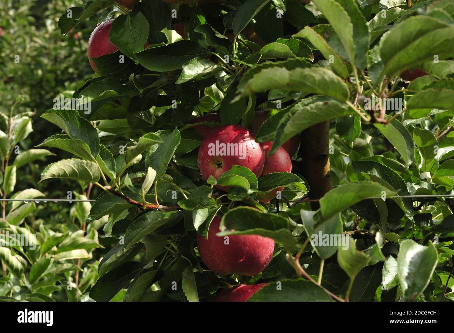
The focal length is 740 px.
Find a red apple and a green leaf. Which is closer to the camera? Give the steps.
Red apple: at (234, 252), depth ≈ 78.5 cm
Green leaf: at (298, 82), depth ≈ 61.7 cm
Depths: 61.7 < 78.5
Answer: green leaf
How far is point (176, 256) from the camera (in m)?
0.827
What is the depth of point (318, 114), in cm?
62.8
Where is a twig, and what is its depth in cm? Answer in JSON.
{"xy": [139, 203], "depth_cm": 75.6}
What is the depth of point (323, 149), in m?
0.890
